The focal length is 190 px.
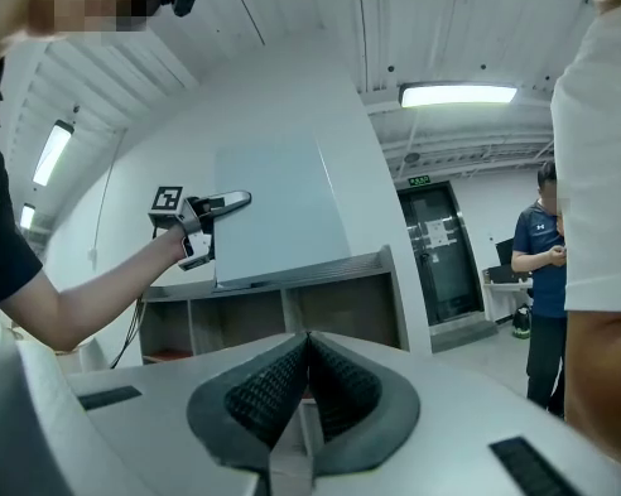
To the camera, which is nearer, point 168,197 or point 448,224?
point 168,197

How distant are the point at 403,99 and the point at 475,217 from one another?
9.532 ft

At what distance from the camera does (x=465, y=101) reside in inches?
41.85

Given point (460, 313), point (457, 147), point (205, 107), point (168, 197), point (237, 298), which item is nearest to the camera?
point (168, 197)

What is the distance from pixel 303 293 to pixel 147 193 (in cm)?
108.3

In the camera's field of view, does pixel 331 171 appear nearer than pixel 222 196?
No

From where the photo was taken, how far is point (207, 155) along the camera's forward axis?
0.790 metres

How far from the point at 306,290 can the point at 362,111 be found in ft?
2.292

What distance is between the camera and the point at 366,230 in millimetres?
548

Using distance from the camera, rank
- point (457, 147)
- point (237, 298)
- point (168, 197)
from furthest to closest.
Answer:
1. point (457, 147)
2. point (237, 298)
3. point (168, 197)

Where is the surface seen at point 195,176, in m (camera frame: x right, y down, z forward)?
(-0.546, -0.336, 0.784)

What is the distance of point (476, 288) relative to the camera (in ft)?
8.789

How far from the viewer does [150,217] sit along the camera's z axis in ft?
0.932

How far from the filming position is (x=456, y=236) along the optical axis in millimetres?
2910

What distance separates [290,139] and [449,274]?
3540 millimetres

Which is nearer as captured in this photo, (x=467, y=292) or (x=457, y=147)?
(x=457, y=147)

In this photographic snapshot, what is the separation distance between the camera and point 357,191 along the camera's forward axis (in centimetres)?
57.7

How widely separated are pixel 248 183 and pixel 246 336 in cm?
47.6

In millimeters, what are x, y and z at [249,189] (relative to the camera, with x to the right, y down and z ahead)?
(-121, -114, 356)

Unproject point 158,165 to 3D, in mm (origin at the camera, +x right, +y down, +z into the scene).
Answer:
(-911, -484, 904)

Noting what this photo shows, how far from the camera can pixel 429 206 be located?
10.196 ft

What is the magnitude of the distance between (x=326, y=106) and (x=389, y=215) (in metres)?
0.536

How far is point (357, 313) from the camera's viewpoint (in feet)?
1.679
